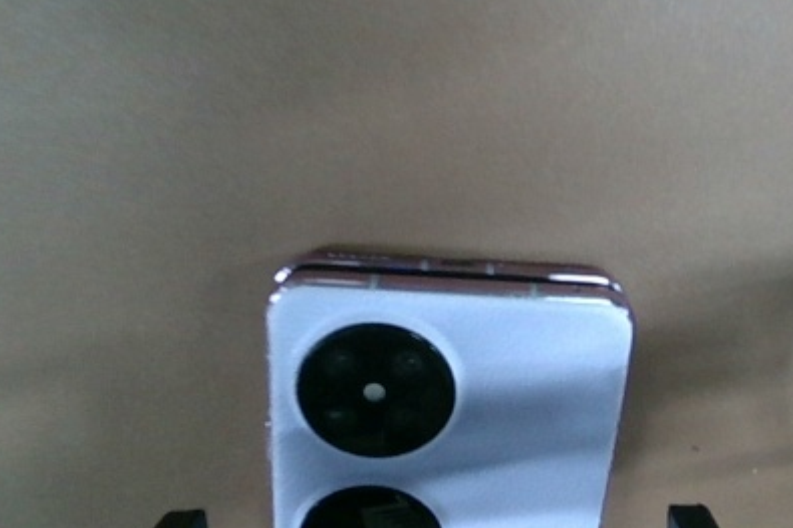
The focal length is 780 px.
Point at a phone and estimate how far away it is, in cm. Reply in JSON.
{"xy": [448, 390], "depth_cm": 16.2}
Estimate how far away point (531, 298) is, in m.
0.159
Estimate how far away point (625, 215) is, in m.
0.165
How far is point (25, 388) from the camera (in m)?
0.175
